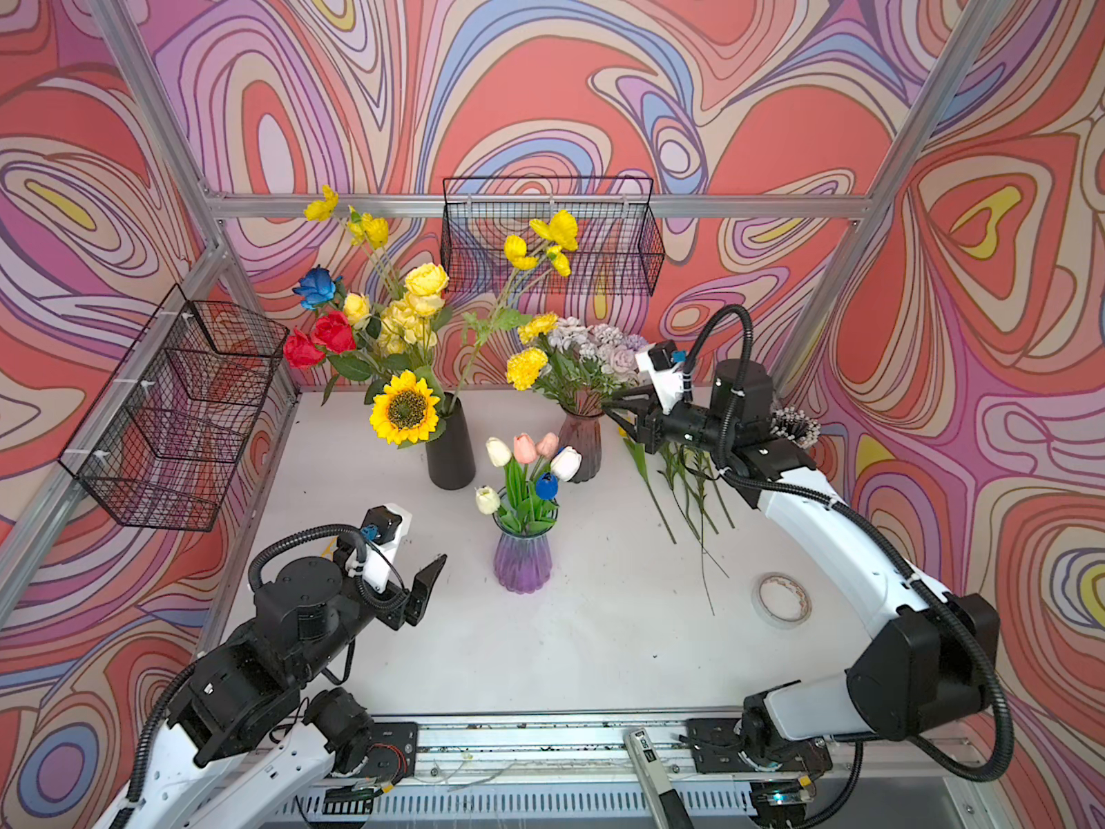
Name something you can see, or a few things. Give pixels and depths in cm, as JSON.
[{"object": "sunflower", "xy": [403, 414], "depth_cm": 66.7}, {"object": "purple glass tulip vase", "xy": [521, 566], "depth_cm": 96.5}, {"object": "mixed rose bouquet", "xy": [349, 340], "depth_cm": 69.4}, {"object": "red grey glass vase", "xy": [579, 431], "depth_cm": 97.0}, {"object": "blue tulip", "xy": [548, 484], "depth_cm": 67.2}, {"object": "tulip bunch", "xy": [532, 470], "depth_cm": 77.4}]
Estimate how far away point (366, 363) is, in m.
0.75
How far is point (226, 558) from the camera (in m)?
0.99
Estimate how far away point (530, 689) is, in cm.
83.7
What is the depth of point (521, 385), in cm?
79.6
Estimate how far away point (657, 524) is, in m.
0.99
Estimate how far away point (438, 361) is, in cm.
121.0
